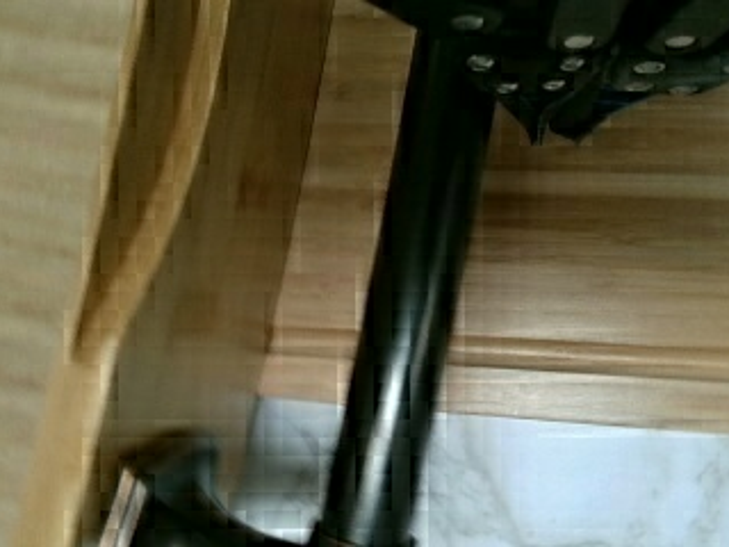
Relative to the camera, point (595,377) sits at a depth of 0.215 m.
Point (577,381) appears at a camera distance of 0.216 m.
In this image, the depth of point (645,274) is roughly 0.213 m.
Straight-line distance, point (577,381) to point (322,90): 0.126 m.
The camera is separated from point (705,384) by 0.208 m.
